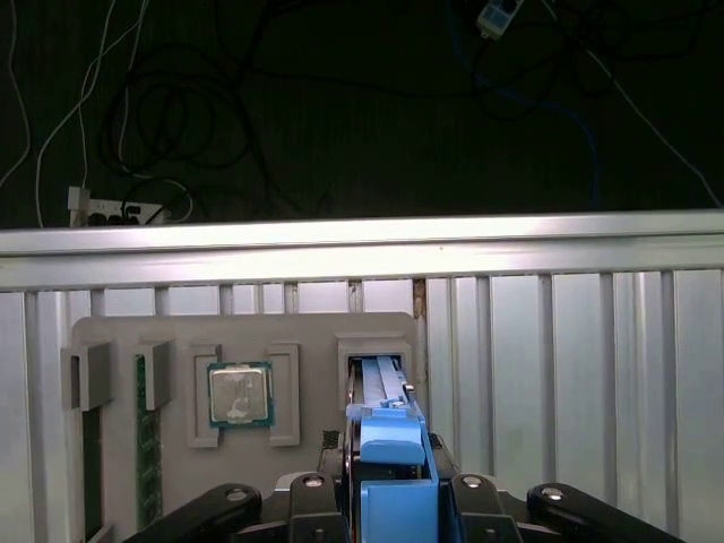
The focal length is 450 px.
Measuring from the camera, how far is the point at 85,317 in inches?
10.57

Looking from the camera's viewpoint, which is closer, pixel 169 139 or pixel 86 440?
pixel 86 440

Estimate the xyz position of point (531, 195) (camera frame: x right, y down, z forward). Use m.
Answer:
(0.423, -0.206, 1.115)

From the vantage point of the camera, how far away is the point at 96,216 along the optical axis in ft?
3.499

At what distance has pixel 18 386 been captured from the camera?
0.272 meters

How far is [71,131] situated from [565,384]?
1.247m

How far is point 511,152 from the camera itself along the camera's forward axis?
43.75 inches

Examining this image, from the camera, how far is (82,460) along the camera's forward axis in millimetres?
254

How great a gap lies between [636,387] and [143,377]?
0.299m

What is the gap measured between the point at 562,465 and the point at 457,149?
938 mm

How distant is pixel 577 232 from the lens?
0.280 metres

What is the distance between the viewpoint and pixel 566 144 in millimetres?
1116

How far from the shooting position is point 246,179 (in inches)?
42.97

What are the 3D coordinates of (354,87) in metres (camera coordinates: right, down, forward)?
(-0.018, -0.466, 1.094)

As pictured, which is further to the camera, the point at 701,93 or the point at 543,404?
the point at 701,93

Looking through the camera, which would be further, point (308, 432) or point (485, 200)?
point (485, 200)

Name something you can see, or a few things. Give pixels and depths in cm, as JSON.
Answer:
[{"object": "disk", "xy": [384, 390], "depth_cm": 17.5}, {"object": "grey fixture", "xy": [182, 341], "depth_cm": 26.5}, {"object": "processor chip", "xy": [240, 397], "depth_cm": 25.6}]

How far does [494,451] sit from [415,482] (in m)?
0.188
